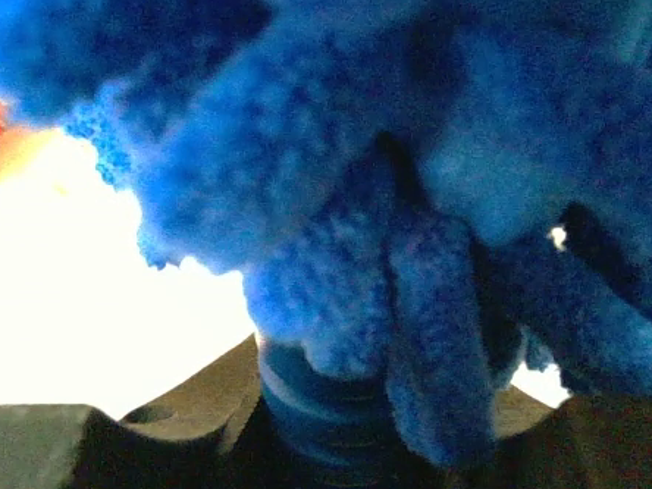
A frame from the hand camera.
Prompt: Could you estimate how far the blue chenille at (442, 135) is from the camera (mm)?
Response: Roughly 58 mm.

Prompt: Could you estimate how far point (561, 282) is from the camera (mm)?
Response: Roughly 63 mm.

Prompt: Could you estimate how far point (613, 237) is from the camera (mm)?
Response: Roughly 63 mm.

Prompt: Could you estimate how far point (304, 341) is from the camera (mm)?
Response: Roughly 66 mm.

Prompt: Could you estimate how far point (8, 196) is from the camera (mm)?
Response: Roughly 565 mm.

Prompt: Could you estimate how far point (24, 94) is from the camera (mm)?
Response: Roughly 47 mm.

